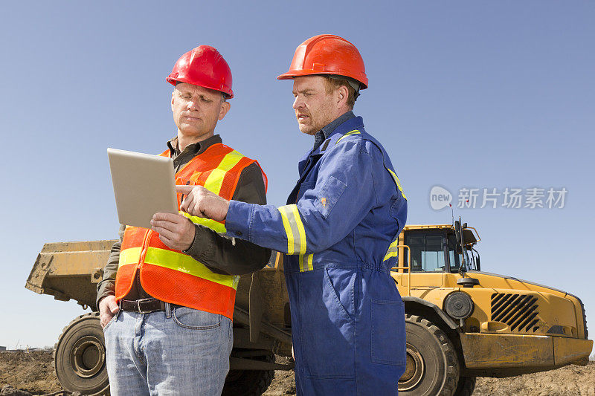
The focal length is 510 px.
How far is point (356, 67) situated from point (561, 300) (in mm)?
6054

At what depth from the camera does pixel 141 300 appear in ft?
7.28

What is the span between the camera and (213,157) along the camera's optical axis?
8.48ft

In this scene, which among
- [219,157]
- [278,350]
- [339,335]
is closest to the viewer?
[339,335]

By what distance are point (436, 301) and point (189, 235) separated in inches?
222

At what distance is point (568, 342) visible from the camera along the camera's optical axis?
22.2ft

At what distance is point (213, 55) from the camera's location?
2.79m

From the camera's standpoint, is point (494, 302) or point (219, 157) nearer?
point (219, 157)

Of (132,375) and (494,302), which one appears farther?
(494,302)

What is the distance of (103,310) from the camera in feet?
8.09

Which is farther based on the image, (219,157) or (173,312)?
(219,157)

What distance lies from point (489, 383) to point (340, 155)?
10.7m

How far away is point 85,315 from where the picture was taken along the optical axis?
745 centimetres

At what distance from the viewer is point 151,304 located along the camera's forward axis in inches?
86.9

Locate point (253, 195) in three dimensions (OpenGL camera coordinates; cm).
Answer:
(-21, 1, -245)

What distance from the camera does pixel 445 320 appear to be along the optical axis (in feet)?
22.1

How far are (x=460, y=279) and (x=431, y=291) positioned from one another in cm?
43

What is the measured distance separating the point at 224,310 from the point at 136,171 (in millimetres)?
728

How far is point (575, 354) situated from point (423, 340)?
2137 mm

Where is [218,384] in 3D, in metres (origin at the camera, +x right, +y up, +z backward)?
(-0.35, -0.82, -2.23)

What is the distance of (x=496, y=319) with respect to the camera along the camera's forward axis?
683 centimetres

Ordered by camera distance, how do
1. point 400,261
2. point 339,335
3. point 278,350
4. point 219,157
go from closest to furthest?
point 339,335
point 219,157
point 278,350
point 400,261

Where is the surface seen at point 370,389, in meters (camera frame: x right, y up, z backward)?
(0.28, -0.73, -1.94)
